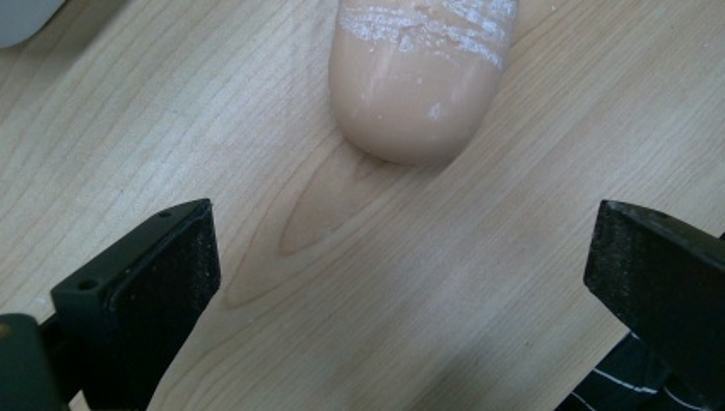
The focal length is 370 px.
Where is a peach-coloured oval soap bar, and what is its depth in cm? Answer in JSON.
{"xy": [419, 48], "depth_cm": 11.2}
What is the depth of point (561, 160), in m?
0.15
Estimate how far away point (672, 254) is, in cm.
7.1
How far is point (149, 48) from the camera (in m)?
0.13
